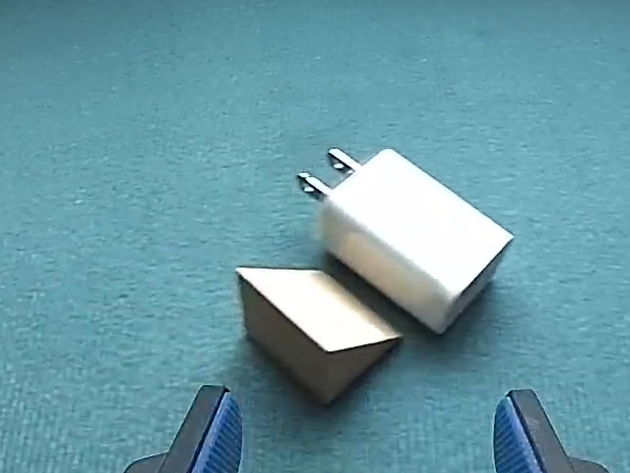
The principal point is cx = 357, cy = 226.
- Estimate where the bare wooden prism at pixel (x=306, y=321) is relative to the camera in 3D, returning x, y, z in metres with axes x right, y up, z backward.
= (-0.012, -0.019, -0.140)
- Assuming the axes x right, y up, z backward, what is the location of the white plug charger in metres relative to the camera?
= (0.007, 0.003, -0.162)
